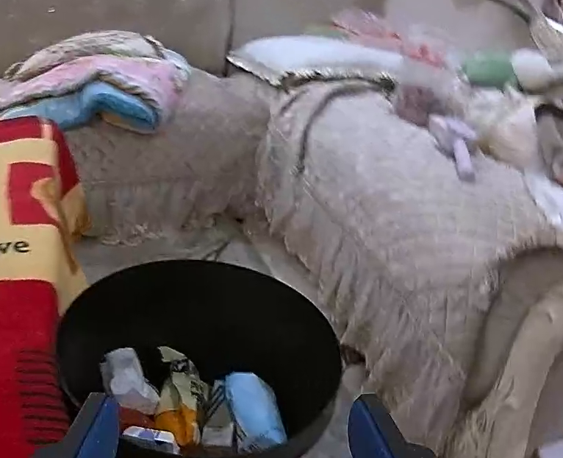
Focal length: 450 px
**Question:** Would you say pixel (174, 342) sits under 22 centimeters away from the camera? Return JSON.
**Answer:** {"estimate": false}

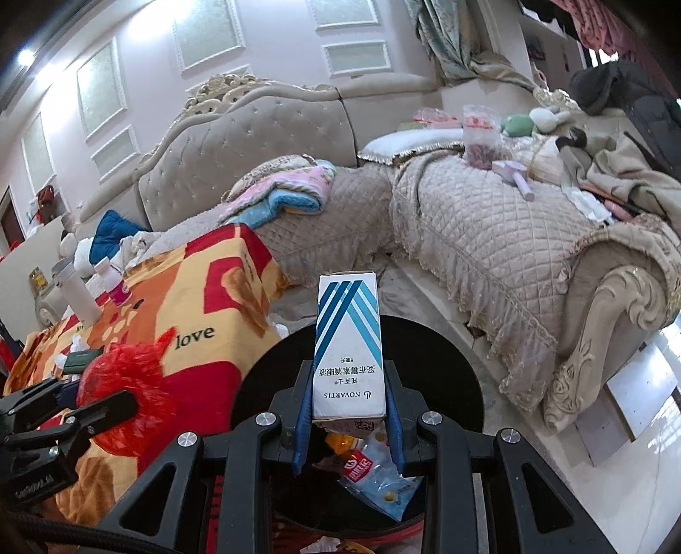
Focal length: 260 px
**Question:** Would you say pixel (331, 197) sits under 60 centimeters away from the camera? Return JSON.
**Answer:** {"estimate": false}

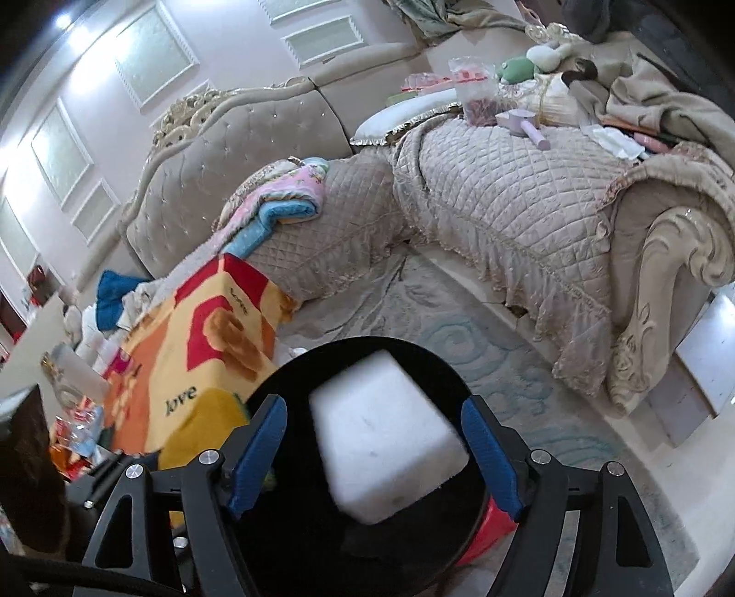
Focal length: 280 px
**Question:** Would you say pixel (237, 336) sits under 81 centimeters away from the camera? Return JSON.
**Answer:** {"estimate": true}

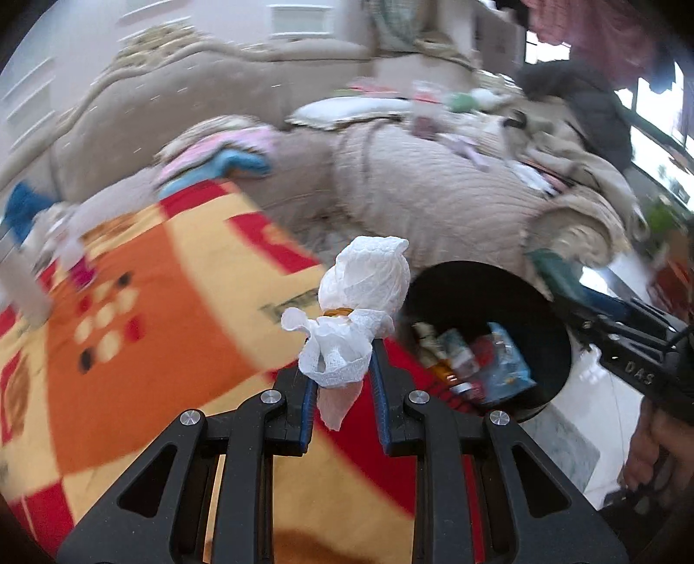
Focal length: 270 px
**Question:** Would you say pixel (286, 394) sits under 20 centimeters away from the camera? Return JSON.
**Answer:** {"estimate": true}

